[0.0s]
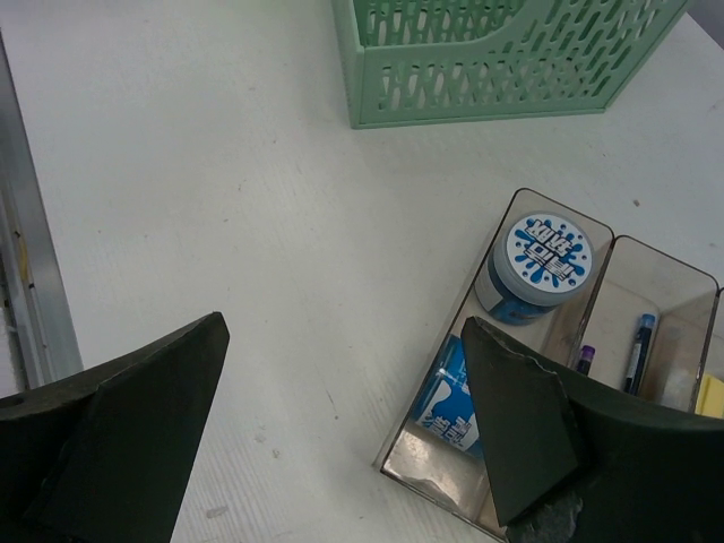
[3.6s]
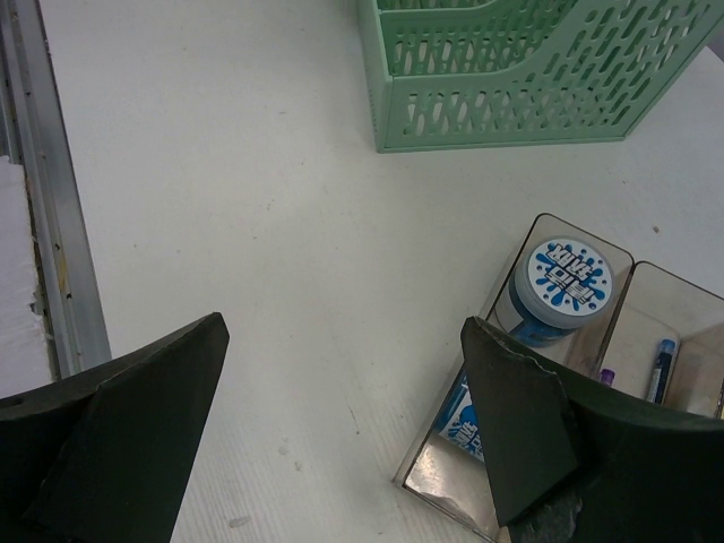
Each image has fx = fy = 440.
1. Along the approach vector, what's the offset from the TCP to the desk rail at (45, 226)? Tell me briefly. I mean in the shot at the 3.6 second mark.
Approx. 7.8 inches.
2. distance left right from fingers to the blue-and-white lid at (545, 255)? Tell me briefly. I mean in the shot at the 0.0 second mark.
Just about 5.1 inches to the right.
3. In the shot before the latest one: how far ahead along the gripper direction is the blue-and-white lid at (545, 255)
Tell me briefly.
Around 4.7 inches forward.
